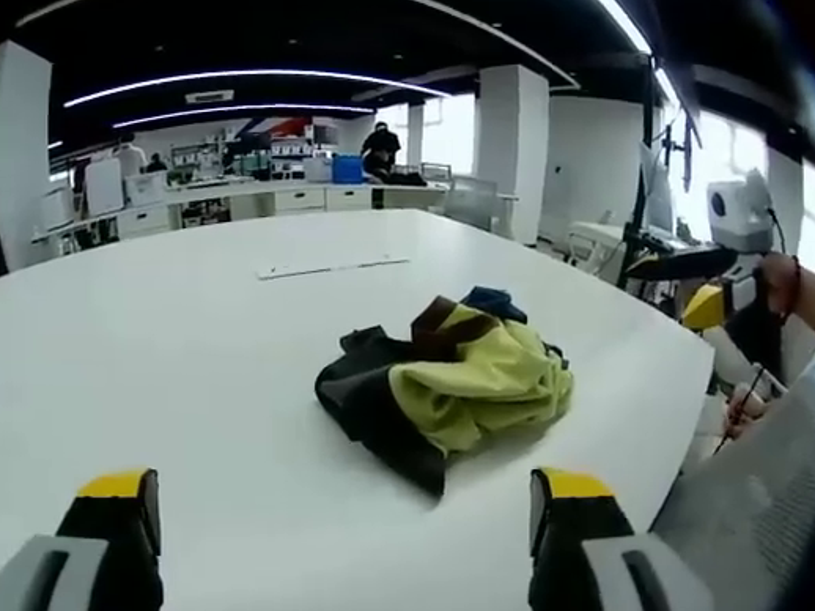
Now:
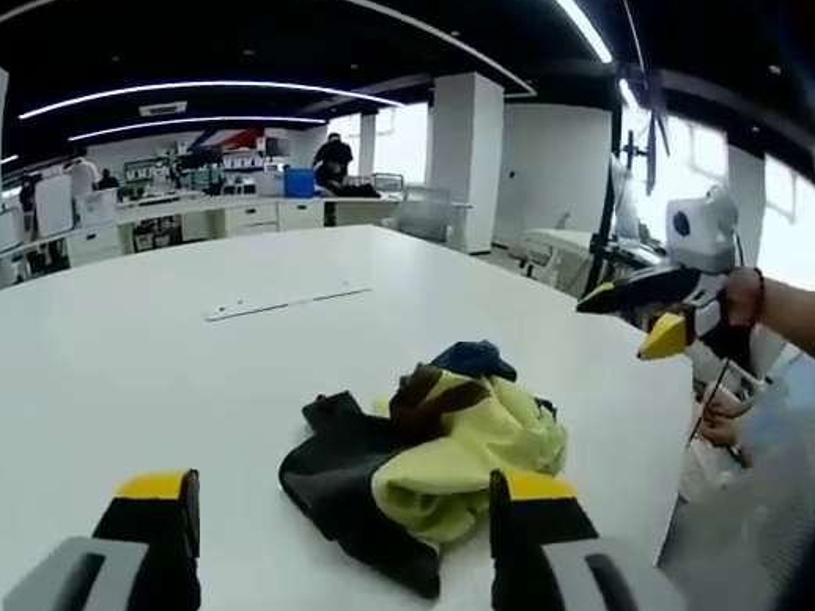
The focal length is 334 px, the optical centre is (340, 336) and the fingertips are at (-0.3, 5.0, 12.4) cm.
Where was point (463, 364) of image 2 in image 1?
[478, 304]
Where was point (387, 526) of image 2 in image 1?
[402, 422]
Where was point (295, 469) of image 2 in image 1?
[329, 378]
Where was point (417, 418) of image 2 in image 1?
[435, 340]
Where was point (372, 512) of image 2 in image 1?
[389, 406]
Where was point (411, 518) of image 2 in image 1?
[424, 418]
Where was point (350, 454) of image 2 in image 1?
[376, 366]
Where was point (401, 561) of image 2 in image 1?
[408, 452]
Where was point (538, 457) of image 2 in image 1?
[540, 384]
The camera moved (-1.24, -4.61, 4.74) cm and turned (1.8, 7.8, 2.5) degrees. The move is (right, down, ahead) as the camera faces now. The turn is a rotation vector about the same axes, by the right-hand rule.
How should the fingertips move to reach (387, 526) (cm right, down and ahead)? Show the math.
Match in image 1: (402, 422)
Lens distortion: too large to triangulate
Depth by eye ≈ 17.0 cm
Right of the camera ≈ 2.7 cm
Down from the camera ≈ 11.1 cm
From the fingertips = (right, down, depth) - fingertips = (2.7, 11.1, 17.0) - (-0.3, 5.0, 12.4) = (3.0, 6.1, 4.6) cm
Between the fingers? no
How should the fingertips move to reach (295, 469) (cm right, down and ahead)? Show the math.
Match in image 1: (329, 378)
Lens distortion: too large to triangulate
Depth by eye ≈ 21.2 cm
Right of the camera ≈ -3.0 cm
Down from the camera ≈ 9.0 cm
From the fingertips = (right, down, depth) - fingertips = (-3.0, 9.0, 21.2) - (-0.3, 5.0, 12.4) = (-2.7, 4.0, 8.8) cm
Between the fingers? no
